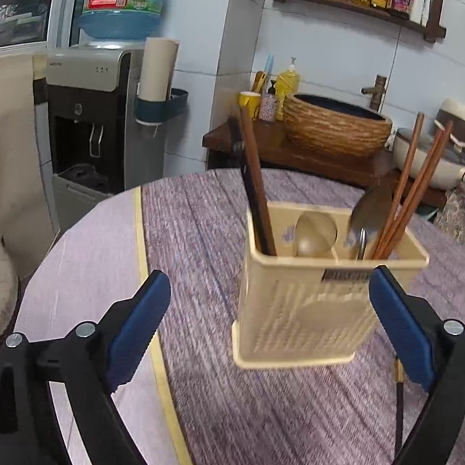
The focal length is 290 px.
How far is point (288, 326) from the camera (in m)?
0.212
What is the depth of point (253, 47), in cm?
110.1
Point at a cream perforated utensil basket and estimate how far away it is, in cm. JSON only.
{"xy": [303, 311], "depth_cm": 20.1}
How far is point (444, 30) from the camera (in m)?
0.883
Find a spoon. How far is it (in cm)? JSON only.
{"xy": [315, 234], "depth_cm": 24.3}
